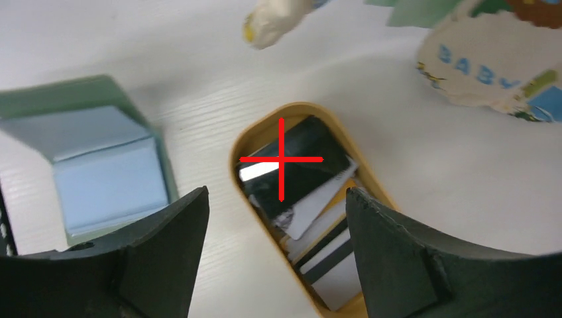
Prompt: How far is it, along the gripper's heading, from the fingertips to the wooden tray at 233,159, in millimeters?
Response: about 67 millimeters

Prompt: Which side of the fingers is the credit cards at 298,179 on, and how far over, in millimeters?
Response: right: 18 millimeters

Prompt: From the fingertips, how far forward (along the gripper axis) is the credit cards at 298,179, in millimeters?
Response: about 60 millimeters

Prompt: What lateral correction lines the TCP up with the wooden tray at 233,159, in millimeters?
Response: left: 36 millimeters

